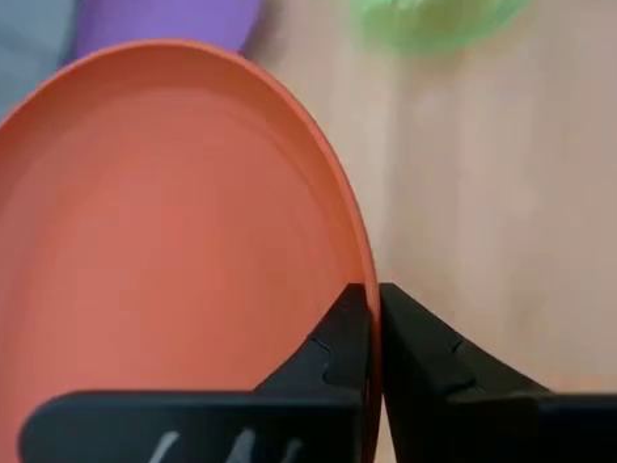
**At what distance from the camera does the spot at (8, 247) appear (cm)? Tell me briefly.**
The camera is separated from the spot at (8, 247) by 17.7 cm.

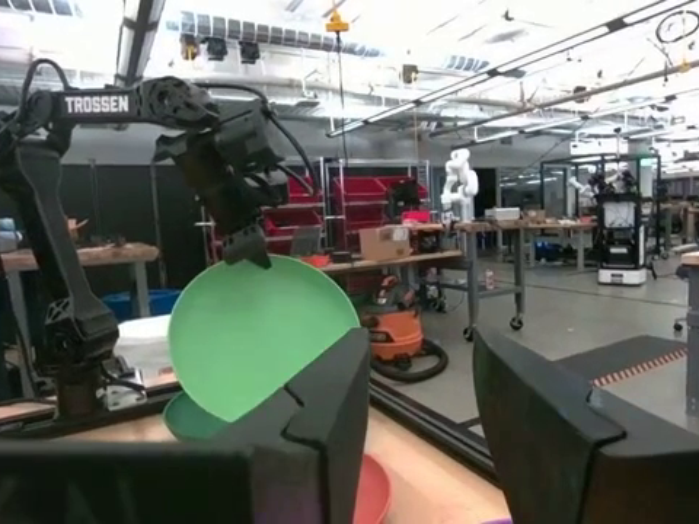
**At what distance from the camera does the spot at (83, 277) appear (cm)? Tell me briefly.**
The camera is separated from the spot at (83, 277) by 68.1 cm.

